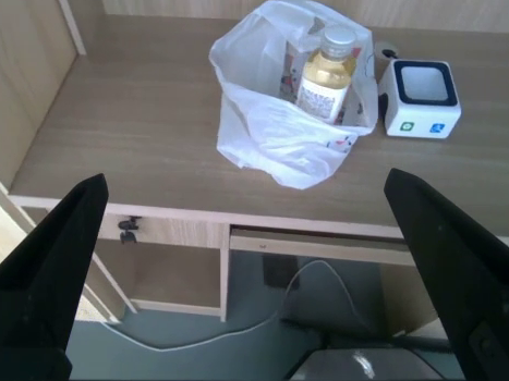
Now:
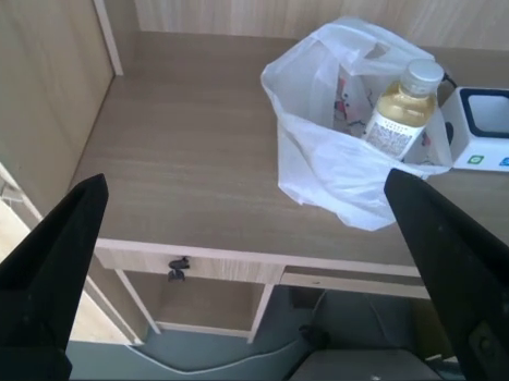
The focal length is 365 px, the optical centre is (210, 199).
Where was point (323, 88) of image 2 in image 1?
[270, 63]
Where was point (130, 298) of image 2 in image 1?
[101, 273]
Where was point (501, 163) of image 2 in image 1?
[431, 130]
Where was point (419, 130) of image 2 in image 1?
[341, 92]
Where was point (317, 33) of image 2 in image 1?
[260, 9]
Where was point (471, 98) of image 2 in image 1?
[404, 69]
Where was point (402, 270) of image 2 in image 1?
[333, 227]
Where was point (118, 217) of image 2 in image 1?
[68, 179]
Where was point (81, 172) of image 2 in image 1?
[39, 141]
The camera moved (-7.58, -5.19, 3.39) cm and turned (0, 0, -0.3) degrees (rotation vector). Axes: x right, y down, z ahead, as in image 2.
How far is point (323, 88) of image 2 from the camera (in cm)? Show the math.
Same point in image 1: (270, 63)
Lens distortion: small
Without the rotation = (270, 63) rotated by (0, 0, 0.3) degrees = (271, 63)
Shift in x = 271 − 323 = -52 px
Pixels from centre = 271 − 210 = 61 px
Depth = (focal length × move right − pixels from centre × move ahead) ÷ shift = (365 × (-7.58) − 61 × 3.39) ÷ (-52) = (-2766.7 − 206.79) ÷ (-52) = -2973.49 ÷ (-52) = 57.2 cm
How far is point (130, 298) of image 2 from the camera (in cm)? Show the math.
Same point in image 1: (101, 273)
Lens distortion: small
Without the rotation = (101, 273) rotated by (0, 0, 0.3) degrees = (101, 272)
Shift in x = 101 − 130 = -29 px
Pixels from centre = 101 − 210 = -109 px
Depth = (focal length × move right − pixels from centre × move ahead) ÷ shift = (365 × (-7.58) − (-109) × 3.39) ÷ (-29) = (-2766.7 − (-369.51)) ÷ (-29) = -2397.19 ÷ (-29) = 82.7 cm
